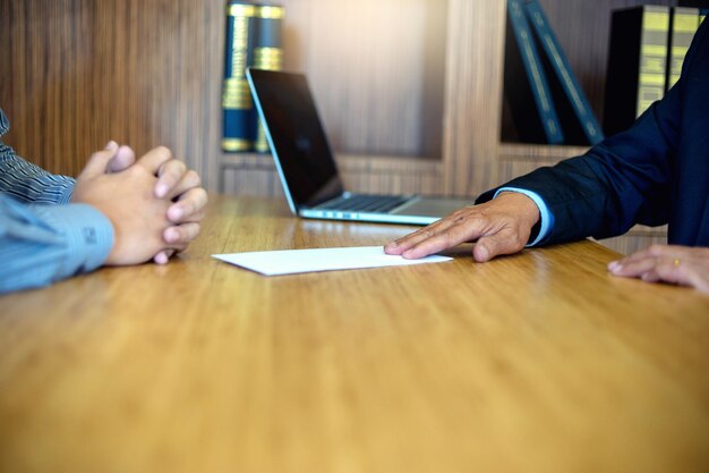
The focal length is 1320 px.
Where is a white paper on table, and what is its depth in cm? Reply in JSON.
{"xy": [321, 260], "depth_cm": 121.8}
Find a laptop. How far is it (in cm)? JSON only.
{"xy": [319, 161], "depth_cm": 179.5}
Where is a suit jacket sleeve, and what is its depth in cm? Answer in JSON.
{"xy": [617, 172], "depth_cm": 144.8}
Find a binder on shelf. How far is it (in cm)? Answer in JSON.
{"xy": [267, 53], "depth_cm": 191.5}
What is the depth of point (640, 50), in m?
1.99
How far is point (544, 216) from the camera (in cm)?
136.2
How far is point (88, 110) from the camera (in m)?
1.91
